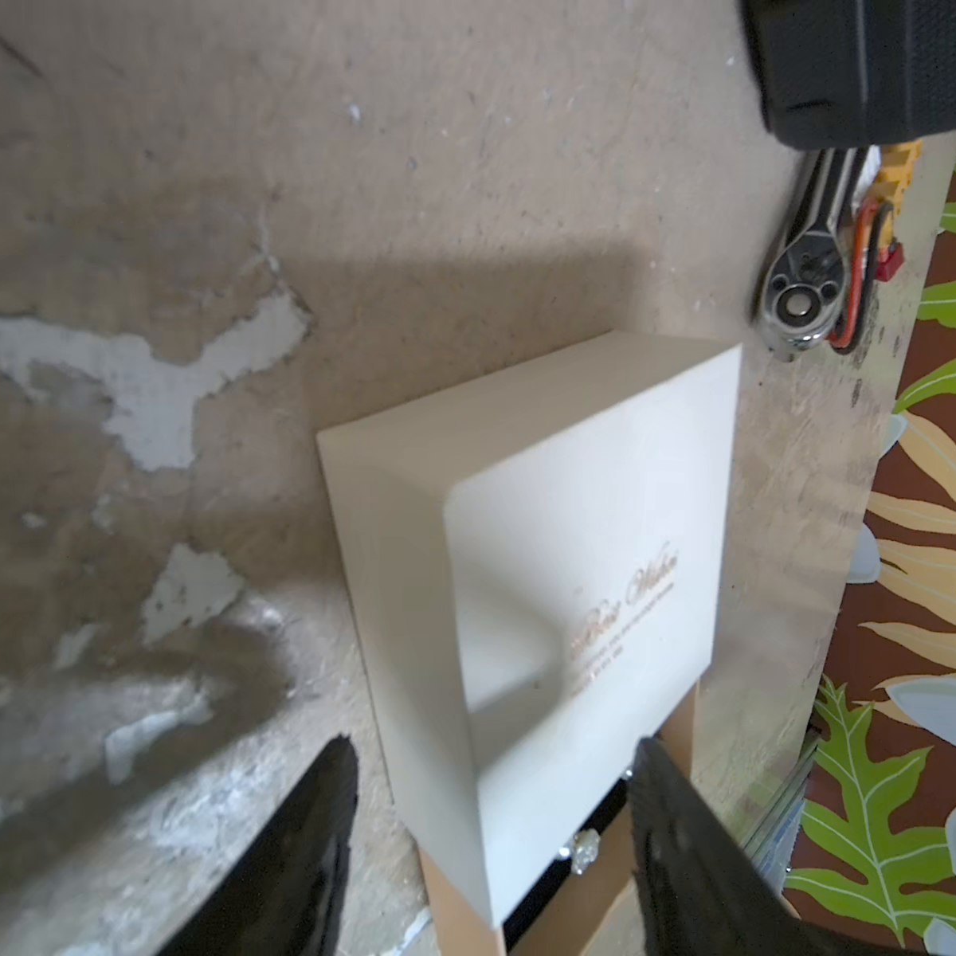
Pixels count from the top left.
[request] my fingertips and the box located at (530, 495), less than 20 mm apart? Write 1 for yes and 0 for no.
[reply] 0
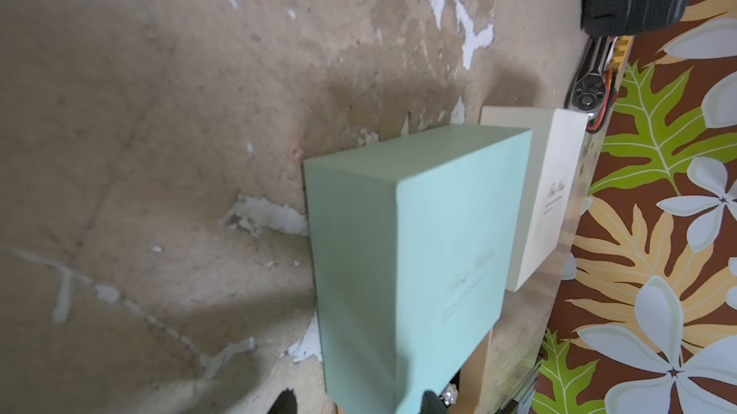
[request] my fingertips and the white box located at (557, 126), less than 400 mm apart? Write 1 for yes and 0 for no.
[reply] 1
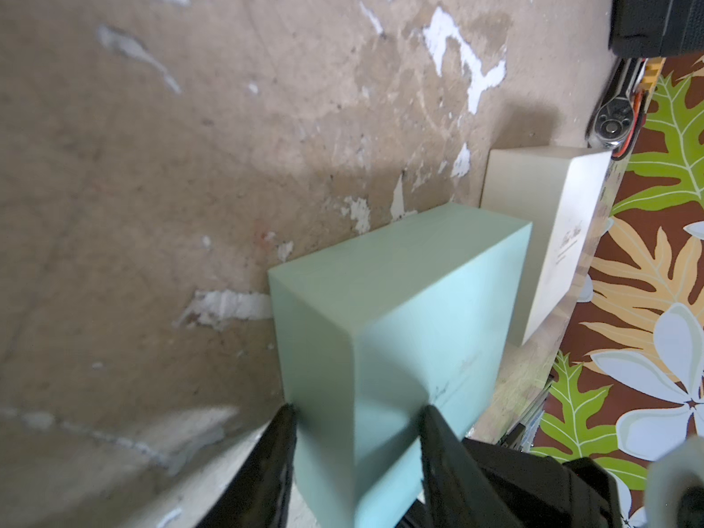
[request] my fingertips and the box located at (392, 307), less than 70 mm apart? Write 1 for yes and 0 for no.
[reply] 1
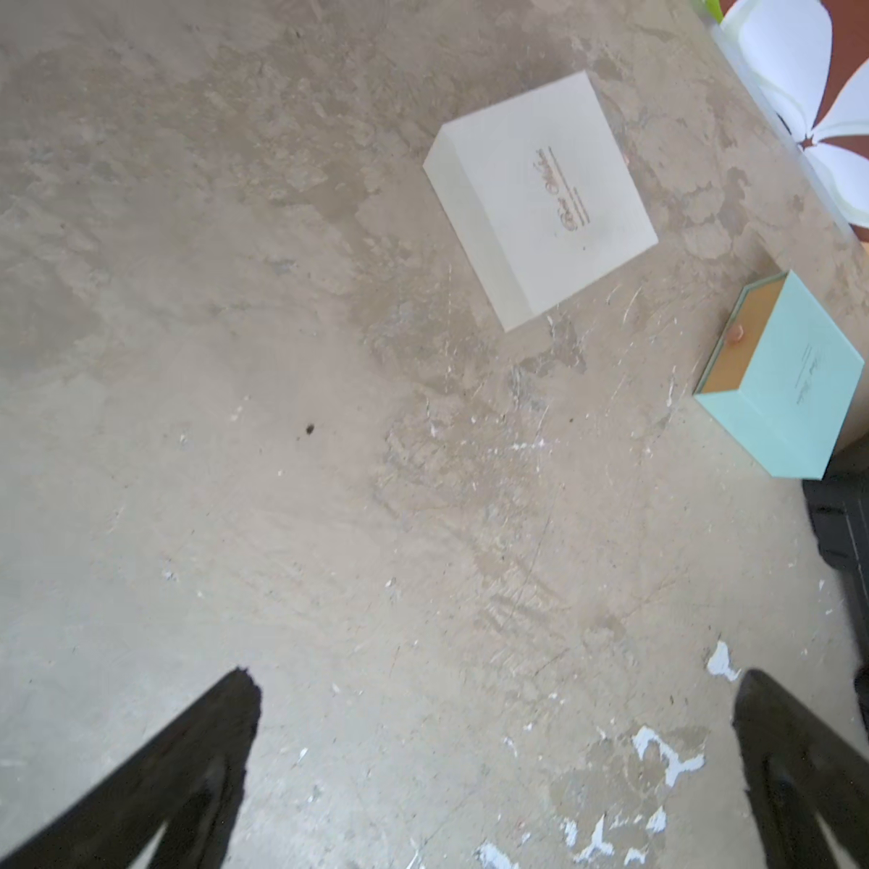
[request] my fingertips and the box located at (523, 164), less than 400 mm apart? Write 1 for yes and 0 for no.
[reply] 1
